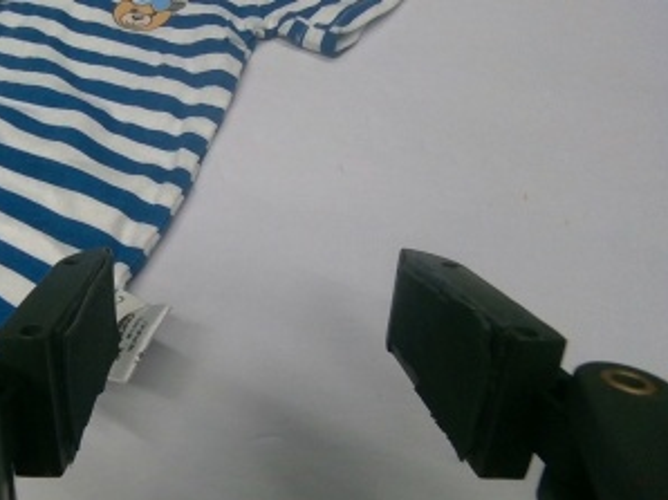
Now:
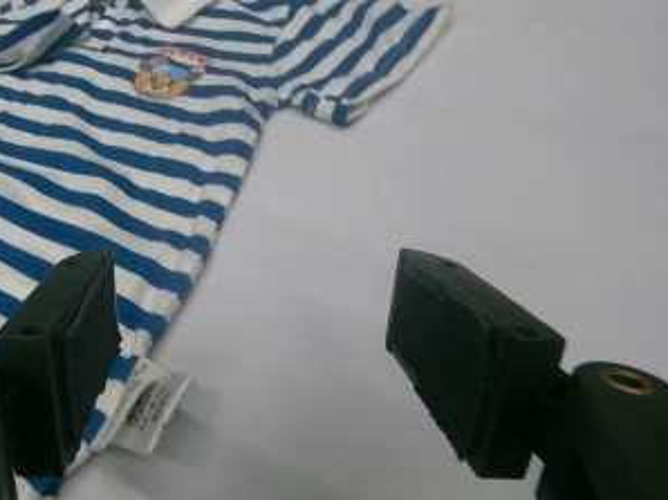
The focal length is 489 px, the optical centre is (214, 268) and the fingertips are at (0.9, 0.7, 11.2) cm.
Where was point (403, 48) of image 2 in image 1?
out of view
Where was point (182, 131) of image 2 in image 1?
[164, 63]
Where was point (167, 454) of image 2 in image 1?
[142, 383]
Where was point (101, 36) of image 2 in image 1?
out of view
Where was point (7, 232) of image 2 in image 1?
out of view
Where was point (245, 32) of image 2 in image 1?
out of view
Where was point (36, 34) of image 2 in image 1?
out of view
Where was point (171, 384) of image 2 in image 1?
[148, 314]
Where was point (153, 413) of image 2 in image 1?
[130, 343]
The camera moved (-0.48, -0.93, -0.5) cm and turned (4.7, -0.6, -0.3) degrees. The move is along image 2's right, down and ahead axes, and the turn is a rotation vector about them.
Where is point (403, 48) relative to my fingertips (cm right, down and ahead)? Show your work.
Same point in image 1: out of view, so can't triangulate
Depth by eye ~ 25.4 cm
Right of the camera = (x - centre x) * depth / focal length = (403 - 214) * 25.4 / 489 = 9.8 cm
Down from the camera = (y - centre y) * depth / focal length = (48 - 268) * 25.4 / 489 = -11.4 cm
From the fingertips = (right, down, depth) - fingertips = (9.8, -11.4, 25.4) - (0.9, 0.7, 11.2) = (8.9, -12.1, 14.2) cm
Would closing now pinch that exact spot? no
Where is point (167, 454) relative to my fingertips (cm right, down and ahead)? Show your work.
Same point in image 1: (142, 383)
Lens distortion: small
Without the rotation = (142, 383) rotated by (-4.7, 0.6, 0.3) degrees = (145, 426)
Disparity in y = 426 - 454 = -28 px
Pixels from centre = 426 - 268 = 158 px
Depth = (focal length * move down - pixels from centre * move ahead) / disparity = (489 * (-0.93) - 158 * (-0.5)) / (-28) = (-454.77 - (-79)) / (-28) = -375.77 / (-28) = 13.4 cm
Right of the camera = (x - centre x) * depth / focal length = (167 - 214) * 13.4 / 489 = -1.3 cm
Down from the camera = (y - centre y) * depth / focal length = (454 - 268) * 13.4 / 489 = 5.1 cm
From the fingertips = (right, down, depth) - fingertips = (-1.3, 5.1, 13.4) - (0.9, 0.7, 11.2) = (-2.2, 4.4, 2.2) cm
Would closing now pinch that exact spot? no
